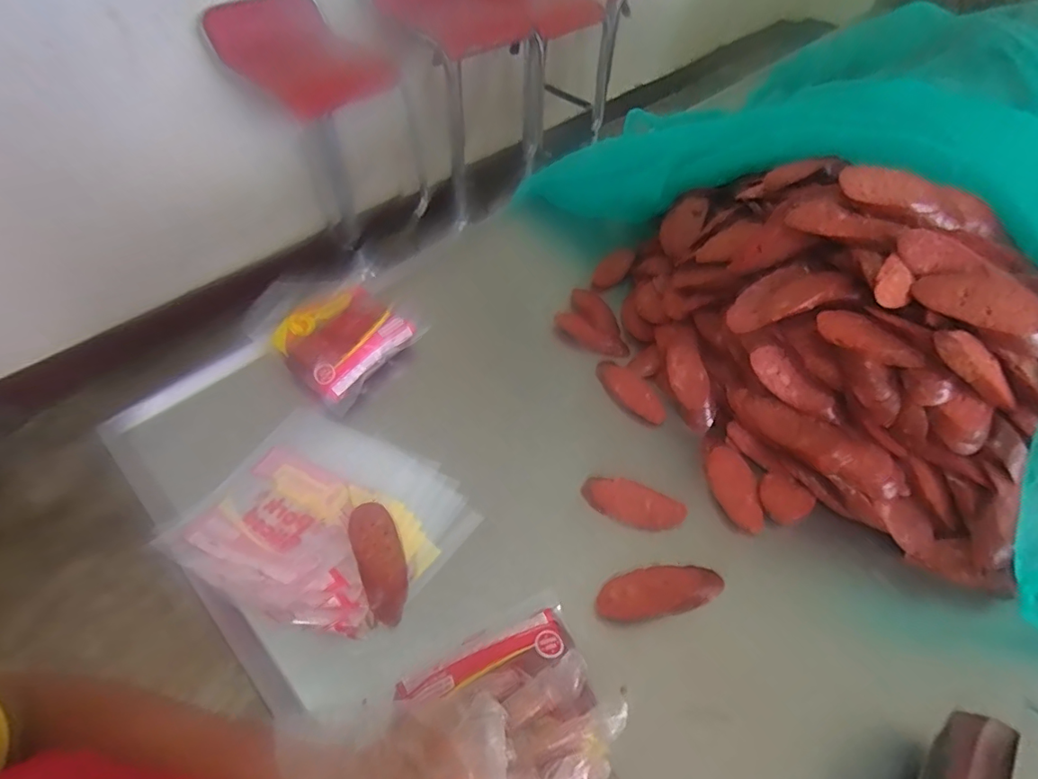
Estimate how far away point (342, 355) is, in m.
0.524
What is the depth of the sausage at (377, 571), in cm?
43.2
